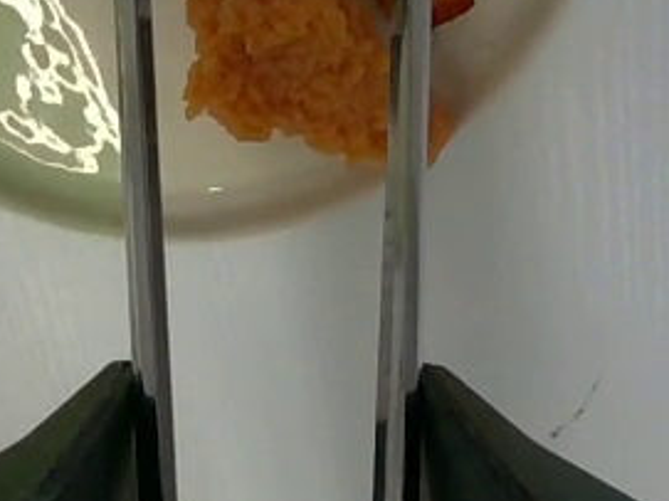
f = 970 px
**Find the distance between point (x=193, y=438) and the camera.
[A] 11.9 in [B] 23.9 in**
A

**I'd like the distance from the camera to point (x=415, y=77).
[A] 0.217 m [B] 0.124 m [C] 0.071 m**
A

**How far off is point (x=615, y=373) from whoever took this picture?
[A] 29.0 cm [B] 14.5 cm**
A

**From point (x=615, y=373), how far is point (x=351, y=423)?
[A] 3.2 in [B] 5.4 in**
A

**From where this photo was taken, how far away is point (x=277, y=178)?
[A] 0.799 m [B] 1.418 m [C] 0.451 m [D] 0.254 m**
D

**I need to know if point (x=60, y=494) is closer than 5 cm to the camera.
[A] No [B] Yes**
A

